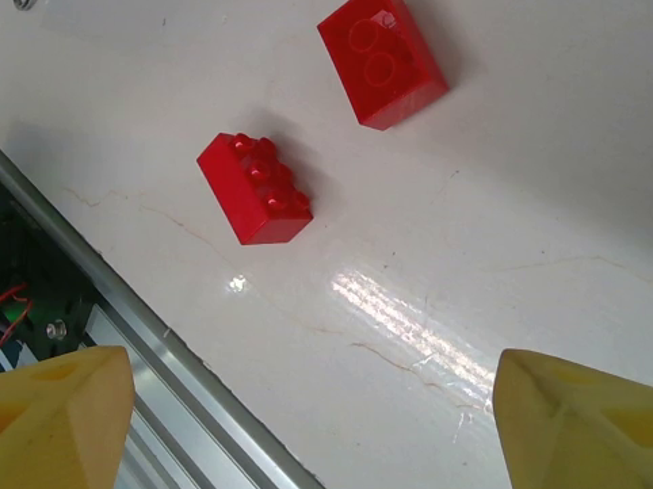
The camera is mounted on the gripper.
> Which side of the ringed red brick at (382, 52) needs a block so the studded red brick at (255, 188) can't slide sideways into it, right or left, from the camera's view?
left
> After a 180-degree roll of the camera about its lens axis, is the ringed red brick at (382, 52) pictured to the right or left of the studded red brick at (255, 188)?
left
